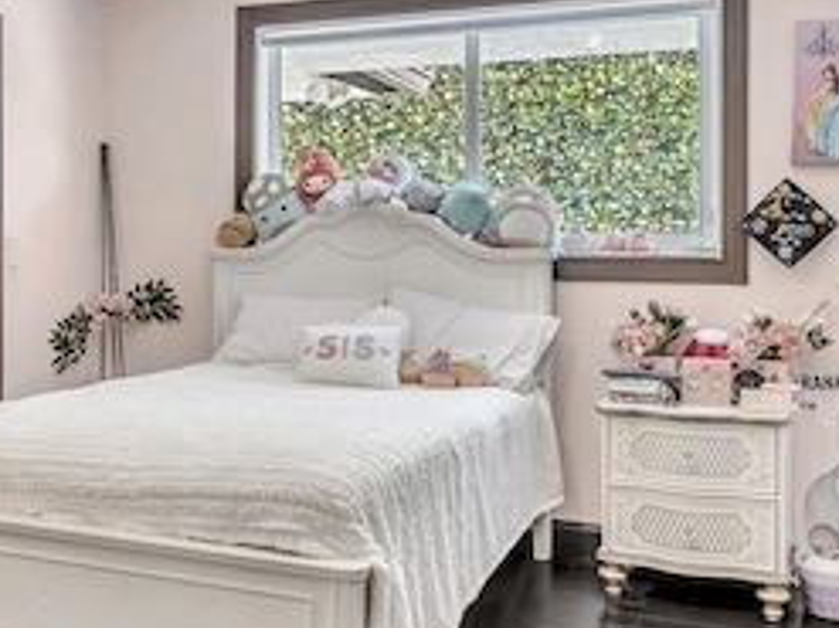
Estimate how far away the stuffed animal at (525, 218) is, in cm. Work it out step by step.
Opposite edges: (483, 234), (558, 233)
Real size ~ 29.9 cm
Apparent size = sqrt((558 - 483)**2 + (234 - 233)**2) = 75 px
Focal length ~ 1150 px
Depth = focal length * real size / apparent size = 1150 * 29.9 / 75 = 458.5 cm
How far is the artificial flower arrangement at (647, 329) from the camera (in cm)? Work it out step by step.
Opposite edges: (611, 331), (693, 331)
Real size ~ 30.9 cm
Apparent size = 693 - 611 = 82 px
Depth = focal length * real size / apparent size = 1150 * 30.9 / 82 = 433.4 cm
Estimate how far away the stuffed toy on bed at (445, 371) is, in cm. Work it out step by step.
Opposite edges: (399, 371), (488, 371)
Real size ~ 33.0 cm
Apparent size = 488 - 399 = 89 px
Depth = focal length * real size / apparent size = 1150 * 33.0 / 89 = 426.4 cm
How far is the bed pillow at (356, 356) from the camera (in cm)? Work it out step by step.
Opposite edges: (299, 351), (401, 358)
Real size ~ 37.6 cm
Apparent size = sqrt((401 - 299)**2 + (358 - 351)**2) = 102 px
Depth = focal length * real size / apparent size = 1150 * 37.6 / 102 = 423.9 cm
